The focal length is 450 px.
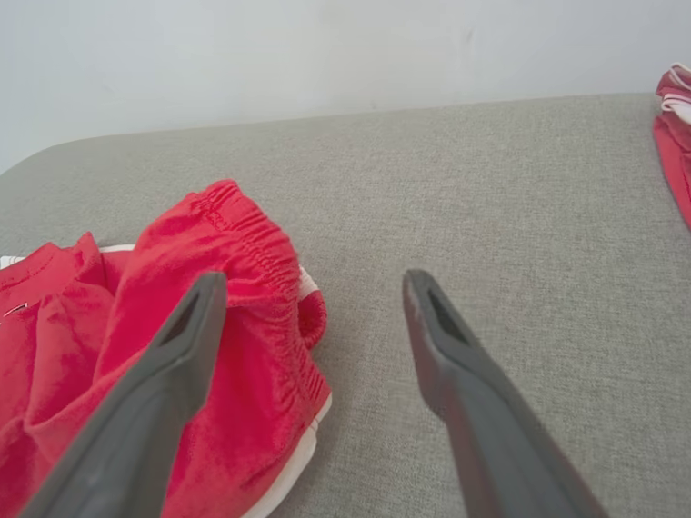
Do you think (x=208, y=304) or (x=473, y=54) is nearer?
(x=208, y=304)

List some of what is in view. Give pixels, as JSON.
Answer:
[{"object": "garment", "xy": [78, 357]}]

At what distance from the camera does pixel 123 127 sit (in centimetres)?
70.6

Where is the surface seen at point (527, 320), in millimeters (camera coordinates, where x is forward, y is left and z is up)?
(201, -80, -27)

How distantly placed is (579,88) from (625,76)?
0.136 ft

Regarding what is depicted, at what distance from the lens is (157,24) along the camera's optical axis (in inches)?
21.67

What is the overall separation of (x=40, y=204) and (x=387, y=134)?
12.42 inches

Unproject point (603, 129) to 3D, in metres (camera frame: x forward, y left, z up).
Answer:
(0.291, -0.167, 0.084)

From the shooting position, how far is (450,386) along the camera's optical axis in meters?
0.078

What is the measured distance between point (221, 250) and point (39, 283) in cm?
20.2

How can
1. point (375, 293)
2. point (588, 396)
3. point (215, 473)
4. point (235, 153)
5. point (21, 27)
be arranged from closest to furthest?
point (215, 473)
point (588, 396)
point (375, 293)
point (235, 153)
point (21, 27)

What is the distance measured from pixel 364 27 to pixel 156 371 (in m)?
0.486

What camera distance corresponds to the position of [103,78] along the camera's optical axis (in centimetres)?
64.6

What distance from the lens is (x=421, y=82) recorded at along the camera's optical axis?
1.650 ft

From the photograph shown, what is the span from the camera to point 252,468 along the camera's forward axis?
0.451ft

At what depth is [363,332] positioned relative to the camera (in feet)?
0.705

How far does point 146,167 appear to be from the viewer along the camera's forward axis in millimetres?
392

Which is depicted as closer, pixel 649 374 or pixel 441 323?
pixel 441 323
